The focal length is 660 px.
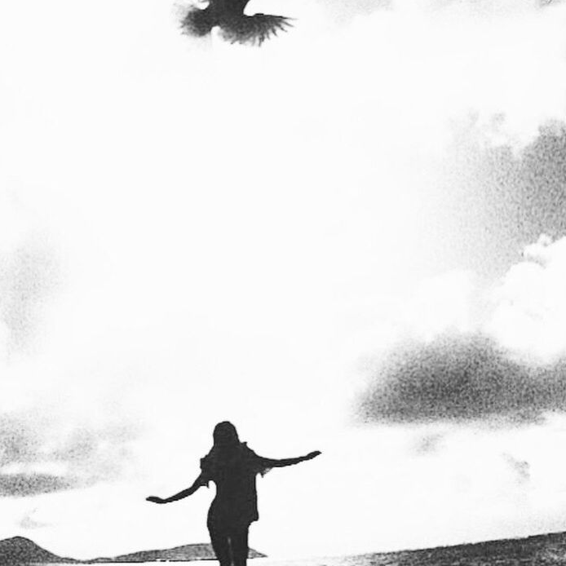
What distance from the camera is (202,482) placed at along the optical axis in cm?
796

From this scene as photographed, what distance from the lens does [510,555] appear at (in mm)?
61150

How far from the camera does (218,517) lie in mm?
7704

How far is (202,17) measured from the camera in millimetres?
13080

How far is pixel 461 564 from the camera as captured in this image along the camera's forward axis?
174ft

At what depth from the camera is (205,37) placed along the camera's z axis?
13313 millimetres

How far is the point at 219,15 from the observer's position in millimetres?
13009
